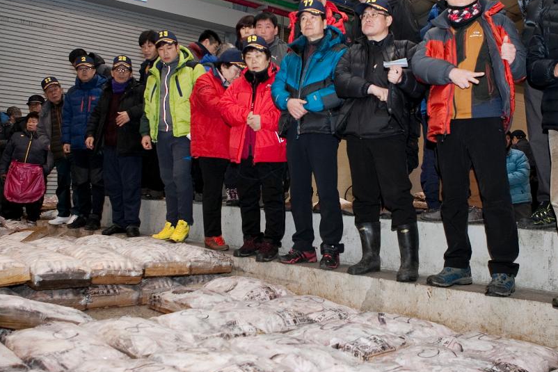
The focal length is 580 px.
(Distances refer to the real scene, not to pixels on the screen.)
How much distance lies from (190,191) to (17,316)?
264cm

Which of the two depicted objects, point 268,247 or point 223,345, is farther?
point 268,247

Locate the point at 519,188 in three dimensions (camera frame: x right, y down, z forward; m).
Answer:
(2.02, 0.03, 4.71)

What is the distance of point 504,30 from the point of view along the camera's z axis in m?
3.20

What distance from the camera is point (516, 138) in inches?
268

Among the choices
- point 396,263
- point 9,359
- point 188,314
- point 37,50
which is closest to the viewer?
point 9,359

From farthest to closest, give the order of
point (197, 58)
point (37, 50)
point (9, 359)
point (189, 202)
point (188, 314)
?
point (37, 50) > point (197, 58) > point (189, 202) > point (188, 314) > point (9, 359)

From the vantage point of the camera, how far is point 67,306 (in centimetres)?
346

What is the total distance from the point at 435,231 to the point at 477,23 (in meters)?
1.36

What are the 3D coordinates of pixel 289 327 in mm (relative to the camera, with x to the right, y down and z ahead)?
(62, 742, 3091)

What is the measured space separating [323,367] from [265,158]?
7.50 ft

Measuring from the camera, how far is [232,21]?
1292cm

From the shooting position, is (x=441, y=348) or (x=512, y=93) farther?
(x=512, y=93)

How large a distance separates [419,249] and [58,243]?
8.64ft

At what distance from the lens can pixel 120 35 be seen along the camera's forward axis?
1215 cm

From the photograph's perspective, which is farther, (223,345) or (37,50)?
(37,50)

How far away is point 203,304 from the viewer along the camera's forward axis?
11.1 feet

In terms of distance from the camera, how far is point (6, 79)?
1074cm

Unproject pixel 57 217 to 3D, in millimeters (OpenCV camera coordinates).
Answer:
(-2657, 375, 7294)

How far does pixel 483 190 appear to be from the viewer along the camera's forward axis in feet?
10.2

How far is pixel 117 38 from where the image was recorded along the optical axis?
39.8 feet

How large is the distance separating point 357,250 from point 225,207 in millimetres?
1692

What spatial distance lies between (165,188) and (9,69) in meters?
6.79
